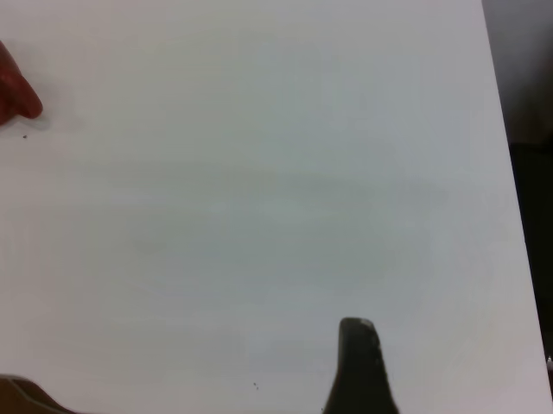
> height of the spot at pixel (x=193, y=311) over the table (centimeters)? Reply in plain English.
Measured up from the table, the spot at pixel (x=193, y=311) is at 0.0 cm.
